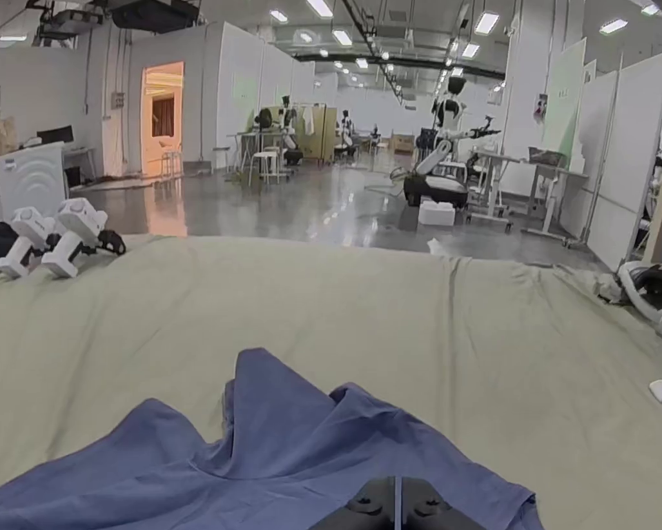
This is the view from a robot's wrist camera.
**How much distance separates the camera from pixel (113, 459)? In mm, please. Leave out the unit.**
289

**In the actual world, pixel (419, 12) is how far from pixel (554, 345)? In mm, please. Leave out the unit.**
7869

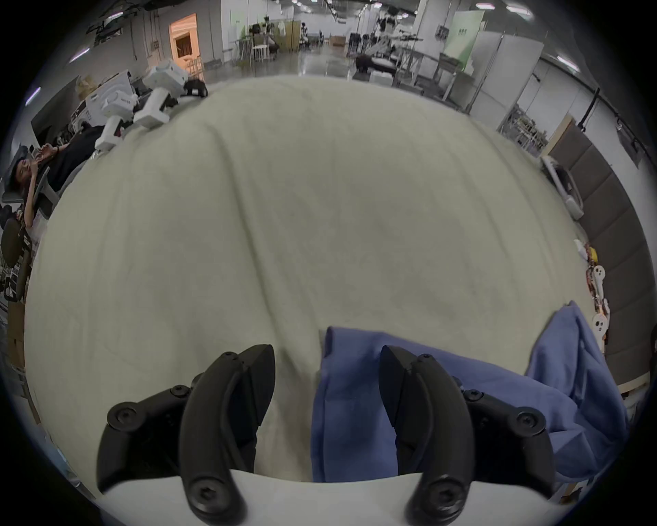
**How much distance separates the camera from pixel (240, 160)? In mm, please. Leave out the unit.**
189

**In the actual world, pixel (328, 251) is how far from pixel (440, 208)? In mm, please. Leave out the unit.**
138

